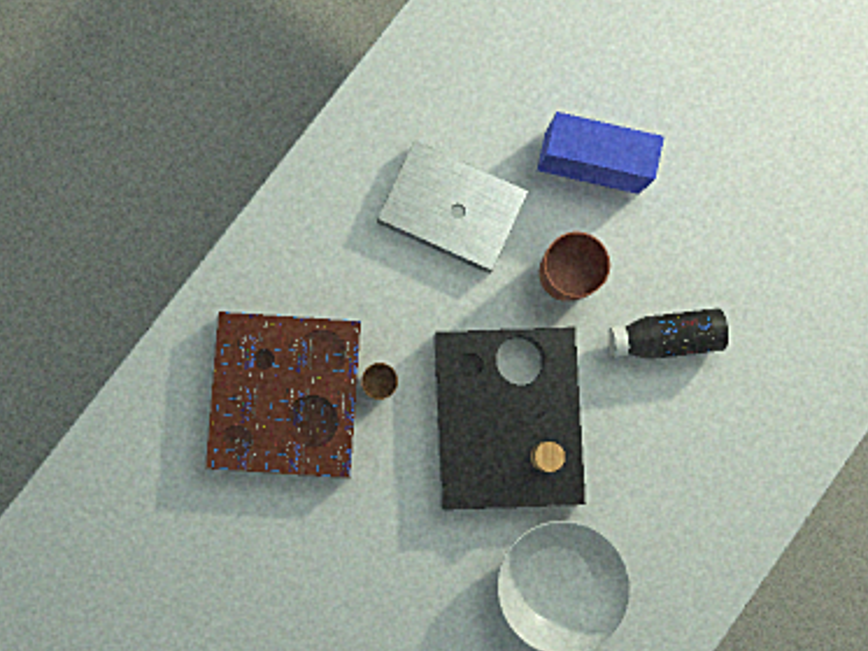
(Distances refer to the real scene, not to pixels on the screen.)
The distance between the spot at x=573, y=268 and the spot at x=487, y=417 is 18 centimetres.
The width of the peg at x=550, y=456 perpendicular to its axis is 3 centimetres.
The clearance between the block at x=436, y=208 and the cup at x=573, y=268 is 4 centimetres.
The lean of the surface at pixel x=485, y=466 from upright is 90 degrees.
